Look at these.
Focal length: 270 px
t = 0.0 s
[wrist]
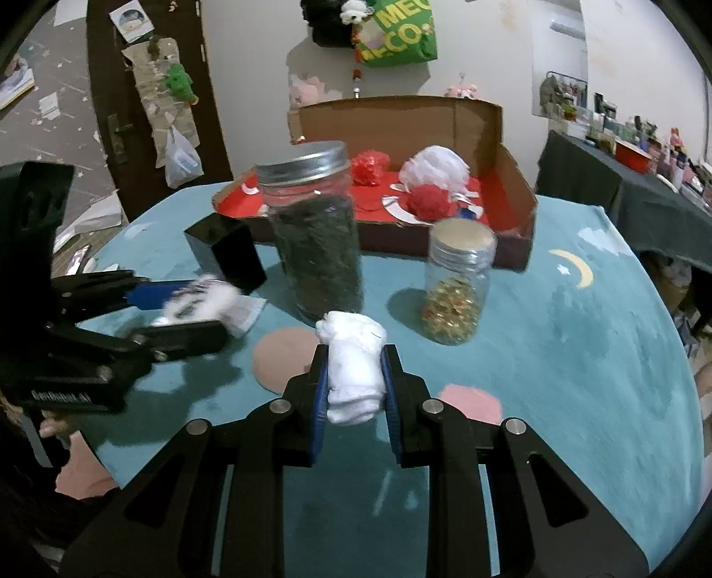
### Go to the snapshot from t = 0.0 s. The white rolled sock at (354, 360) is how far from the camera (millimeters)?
Approx. 99mm

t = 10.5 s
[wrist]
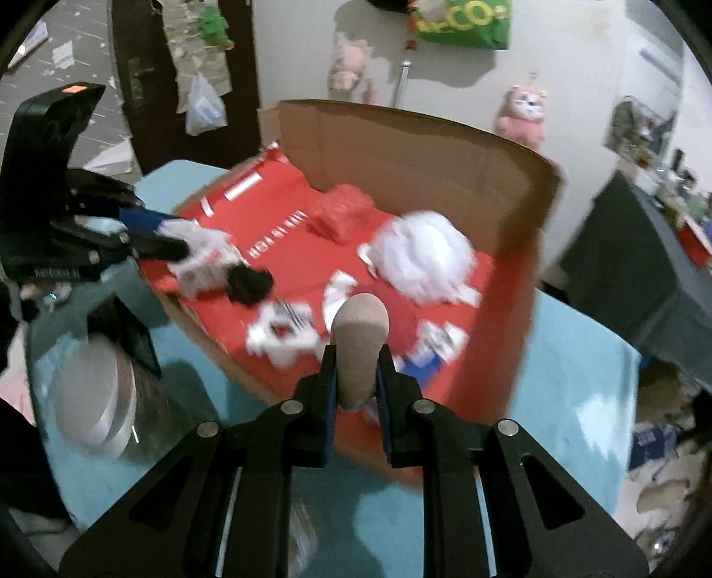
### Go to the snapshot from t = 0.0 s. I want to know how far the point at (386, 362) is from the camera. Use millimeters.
Approx. 101mm

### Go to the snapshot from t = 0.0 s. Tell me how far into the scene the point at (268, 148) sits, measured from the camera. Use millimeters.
Approx. 1416mm

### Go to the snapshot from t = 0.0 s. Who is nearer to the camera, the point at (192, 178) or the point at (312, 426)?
The point at (312, 426)

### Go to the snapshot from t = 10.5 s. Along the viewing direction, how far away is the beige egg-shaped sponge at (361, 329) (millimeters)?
Approx. 109mm

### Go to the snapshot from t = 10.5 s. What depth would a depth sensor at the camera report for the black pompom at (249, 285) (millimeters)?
Approx. 232mm

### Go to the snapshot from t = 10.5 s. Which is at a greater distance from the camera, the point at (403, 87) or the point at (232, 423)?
The point at (403, 87)

